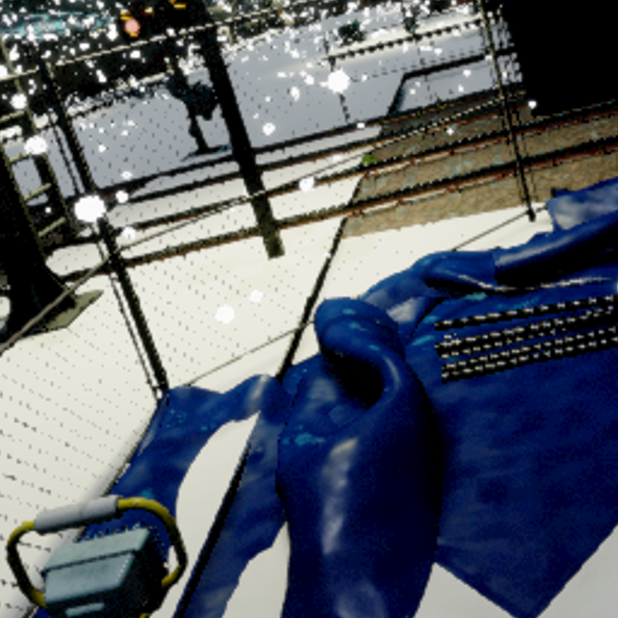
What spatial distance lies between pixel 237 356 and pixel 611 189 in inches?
165

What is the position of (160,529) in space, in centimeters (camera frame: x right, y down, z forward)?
(-87, 133, 558)

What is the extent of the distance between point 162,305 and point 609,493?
6411 millimetres

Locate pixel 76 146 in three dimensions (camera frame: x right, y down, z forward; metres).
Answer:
(-1.83, -1.36, 6.53)

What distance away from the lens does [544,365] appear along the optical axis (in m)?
5.85

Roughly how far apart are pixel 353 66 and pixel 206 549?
30.2 metres

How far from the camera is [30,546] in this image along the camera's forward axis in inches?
216

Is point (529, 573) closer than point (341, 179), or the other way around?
point (529, 573)

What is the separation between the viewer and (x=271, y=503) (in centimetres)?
569

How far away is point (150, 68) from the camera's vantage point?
6710 cm

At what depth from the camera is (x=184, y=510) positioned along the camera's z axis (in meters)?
5.75

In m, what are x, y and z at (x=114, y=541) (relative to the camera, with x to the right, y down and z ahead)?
(-0.55, 0.66, 2.67)

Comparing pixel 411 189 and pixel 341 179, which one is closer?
pixel 411 189

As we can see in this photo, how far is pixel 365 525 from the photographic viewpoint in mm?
4697

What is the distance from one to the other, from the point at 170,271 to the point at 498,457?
22.2 ft

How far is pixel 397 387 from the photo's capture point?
17.8 feet

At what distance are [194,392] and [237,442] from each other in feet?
3.32

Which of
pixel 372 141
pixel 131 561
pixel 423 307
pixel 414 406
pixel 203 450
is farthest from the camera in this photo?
pixel 372 141

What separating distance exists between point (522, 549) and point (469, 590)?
1.18ft

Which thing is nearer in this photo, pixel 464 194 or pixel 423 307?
pixel 423 307

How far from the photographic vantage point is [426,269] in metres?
7.93

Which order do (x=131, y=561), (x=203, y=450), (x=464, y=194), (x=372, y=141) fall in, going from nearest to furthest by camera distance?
1. (x=131, y=561)
2. (x=203, y=450)
3. (x=464, y=194)
4. (x=372, y=141)

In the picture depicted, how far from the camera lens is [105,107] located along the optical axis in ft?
160
